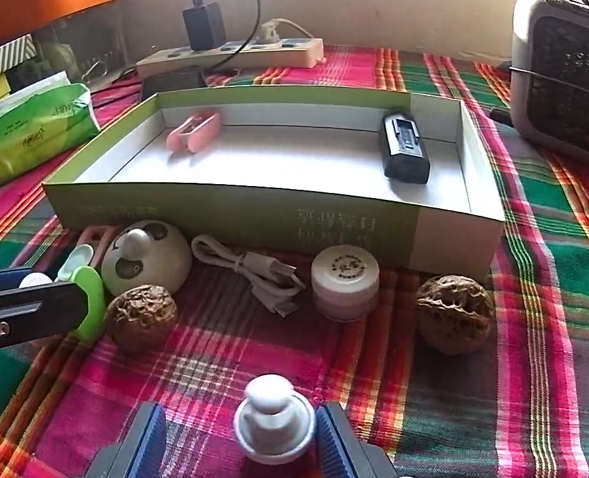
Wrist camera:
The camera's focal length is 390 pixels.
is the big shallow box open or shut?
it's open at the top, with no lid on it.

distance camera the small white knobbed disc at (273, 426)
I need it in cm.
Its depth is about 10.2 centimeters.

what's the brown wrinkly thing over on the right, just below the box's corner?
it's a walnut.

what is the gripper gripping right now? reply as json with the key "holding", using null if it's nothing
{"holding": null}

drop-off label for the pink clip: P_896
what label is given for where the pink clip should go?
P_896

